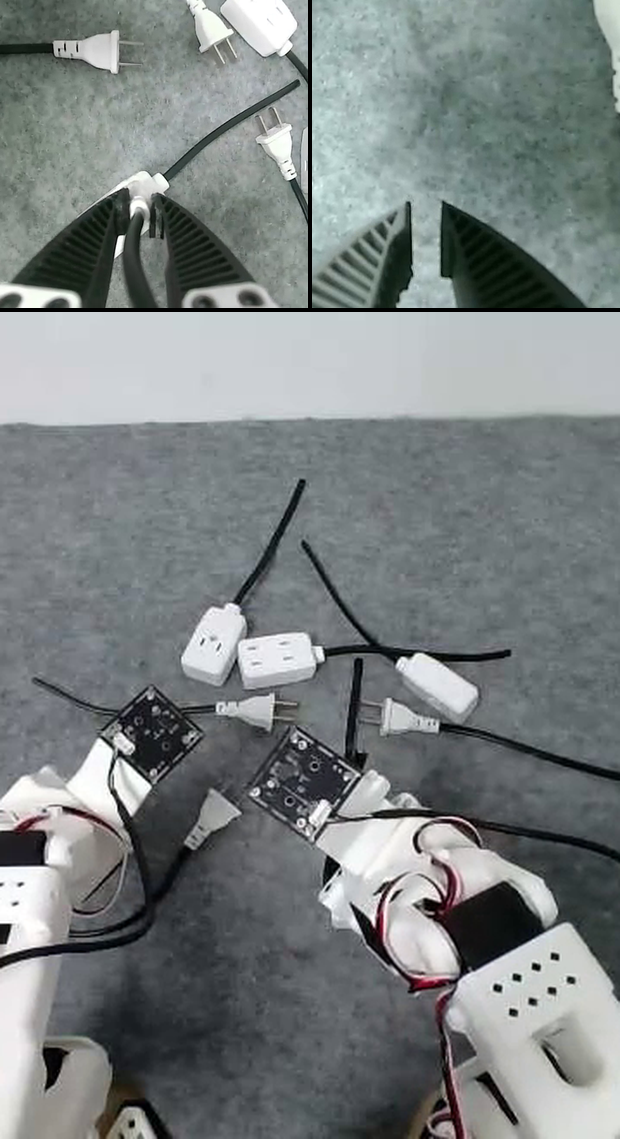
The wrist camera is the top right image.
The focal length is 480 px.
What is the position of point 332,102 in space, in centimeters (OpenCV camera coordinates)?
(-4.3, -1.7, 15.7)

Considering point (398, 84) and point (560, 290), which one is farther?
point (398, 84)

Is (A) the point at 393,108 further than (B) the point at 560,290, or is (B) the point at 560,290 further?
(A) the point at 393,108

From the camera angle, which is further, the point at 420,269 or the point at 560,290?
the point at 420,269

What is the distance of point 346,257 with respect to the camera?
0.10 m

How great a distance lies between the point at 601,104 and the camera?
0.438 feet

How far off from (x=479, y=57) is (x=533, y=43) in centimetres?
1.6

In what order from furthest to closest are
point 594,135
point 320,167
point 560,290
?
point 320,167, point 594,135, point 560,290

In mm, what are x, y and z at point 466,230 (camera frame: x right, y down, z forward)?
(0, 18, 116)

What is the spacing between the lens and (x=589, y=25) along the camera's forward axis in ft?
0.43

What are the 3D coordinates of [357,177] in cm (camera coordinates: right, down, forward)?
(-3.5, 0.8, 15.7)

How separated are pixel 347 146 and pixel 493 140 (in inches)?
1.90

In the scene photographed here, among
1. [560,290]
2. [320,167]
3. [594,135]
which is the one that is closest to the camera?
[560,290]

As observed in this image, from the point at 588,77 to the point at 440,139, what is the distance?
0.05m

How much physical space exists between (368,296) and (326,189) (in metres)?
0.08

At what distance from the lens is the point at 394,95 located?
15.0cm

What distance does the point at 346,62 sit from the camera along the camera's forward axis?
0.15 metres

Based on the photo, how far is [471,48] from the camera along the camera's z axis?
0.14 meters

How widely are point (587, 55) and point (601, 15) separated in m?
0.01

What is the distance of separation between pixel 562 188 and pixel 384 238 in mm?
55

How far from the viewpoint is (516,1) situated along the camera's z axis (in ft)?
0.45

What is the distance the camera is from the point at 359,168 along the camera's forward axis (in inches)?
6.15

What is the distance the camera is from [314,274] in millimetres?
96
